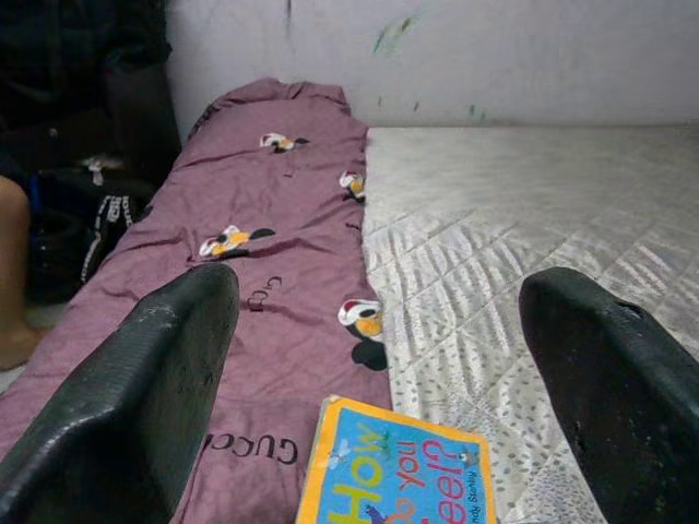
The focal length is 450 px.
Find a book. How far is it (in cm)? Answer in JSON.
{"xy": [395, 468], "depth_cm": 44.5}
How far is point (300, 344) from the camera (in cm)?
59.2
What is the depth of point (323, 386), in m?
0.530
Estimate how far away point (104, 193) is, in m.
1.169
